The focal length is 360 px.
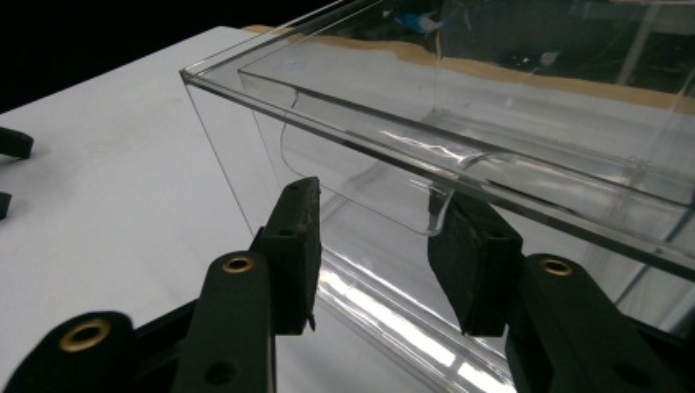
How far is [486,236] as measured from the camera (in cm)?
7.0

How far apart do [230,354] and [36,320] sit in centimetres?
21.9

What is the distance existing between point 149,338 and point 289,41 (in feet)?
0.436

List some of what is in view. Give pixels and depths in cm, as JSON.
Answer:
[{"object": "box", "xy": [492, 123], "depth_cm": 26.9}]

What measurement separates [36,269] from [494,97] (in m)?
0.330

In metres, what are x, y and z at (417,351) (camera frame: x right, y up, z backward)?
(0.032, -0.069, -0.159)

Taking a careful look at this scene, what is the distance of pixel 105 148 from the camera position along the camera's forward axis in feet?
1.074

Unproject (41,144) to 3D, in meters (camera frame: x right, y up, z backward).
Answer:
(-0.300, 0.052, -0.348)

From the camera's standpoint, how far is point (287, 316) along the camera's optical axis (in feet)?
0.263

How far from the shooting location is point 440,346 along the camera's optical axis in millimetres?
159

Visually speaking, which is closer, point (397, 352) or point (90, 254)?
point (397, 352)

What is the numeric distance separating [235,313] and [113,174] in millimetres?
296

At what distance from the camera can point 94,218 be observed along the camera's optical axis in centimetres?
25.6

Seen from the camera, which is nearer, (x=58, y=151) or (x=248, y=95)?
(x=248, y=95)

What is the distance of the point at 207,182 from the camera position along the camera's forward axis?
271 millimetres

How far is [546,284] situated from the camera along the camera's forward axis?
0.210 ft

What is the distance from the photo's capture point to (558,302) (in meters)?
0.060

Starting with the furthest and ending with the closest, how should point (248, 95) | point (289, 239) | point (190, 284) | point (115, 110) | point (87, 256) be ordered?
point (115, 110) → point (87, 256) → point (190, 284) → point (248, 95) → point (289, 239)
